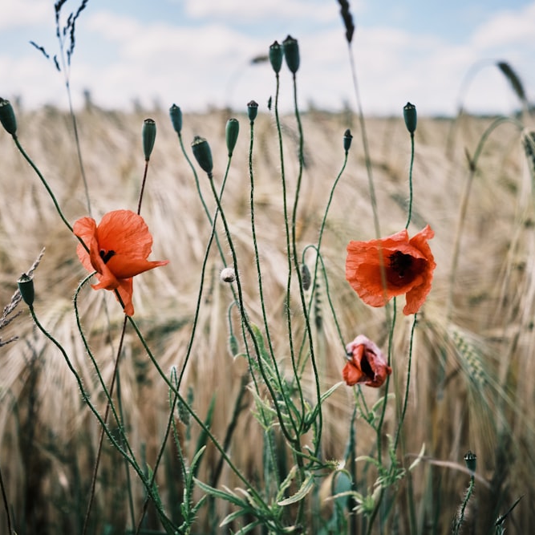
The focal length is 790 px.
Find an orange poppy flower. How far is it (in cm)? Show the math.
Location: (116, 251)
Opposite edges: (104, 214), (134, 313)
Size in pixels = sqrt((134 - 104)**2 + (313 - 214)**2) = 103 px
Physical size ~ 4.8 cm
Depth = focal length * physical size / size in pixels = 790 * 4.8 / 103 = 36.8 cm
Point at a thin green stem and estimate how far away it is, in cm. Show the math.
Location: (297, 272)
Opposite edges: (294, 73), (317, 455)
Size in pixels = sqrt((317 - 294)**2 + (455 - 73)**2) = 383 px
Physical size ~ 17.7 cm
Depth = focal length * physical size / size in pixels = 790 * 17.7 / 383 = 36.5 cm
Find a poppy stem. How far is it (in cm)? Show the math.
Location: (196, 417)
Opposite edges: (129, 318), (264, 507)
Size in pixels = sqrt((264 - 129)**2 + (507 - 318)**2) = 232 px
Physical size ~ 10.5 cm
Depth = focal length * physical size / size in pixels = 790 * 10.5 / 232 = 35.8 cm
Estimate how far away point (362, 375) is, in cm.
40.3
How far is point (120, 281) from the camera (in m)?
0.351
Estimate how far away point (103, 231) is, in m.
0.371
